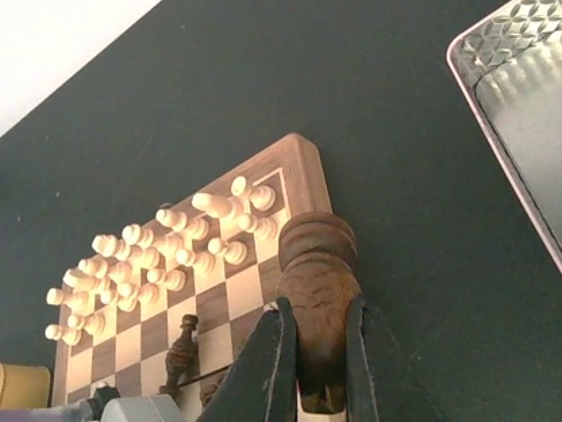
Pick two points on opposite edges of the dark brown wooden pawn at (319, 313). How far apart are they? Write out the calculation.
Actual size ≈ 3.8 cm
Opposite edges: (319, 213), (319, 413)
Apparent size = 413 - 213 = 200 px
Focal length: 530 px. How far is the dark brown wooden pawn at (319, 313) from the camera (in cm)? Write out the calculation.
Distance = focal length * actual size / apparent size = 530 * 3.8 / 200 = 10.1 cm
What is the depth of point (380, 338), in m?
0.077
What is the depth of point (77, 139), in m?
0.651
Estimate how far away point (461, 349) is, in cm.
28.3
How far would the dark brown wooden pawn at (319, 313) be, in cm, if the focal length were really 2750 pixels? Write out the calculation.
Distance = focal length * actual size / apparent size = 2750 * 3.8 / 200 = 52.2 cm
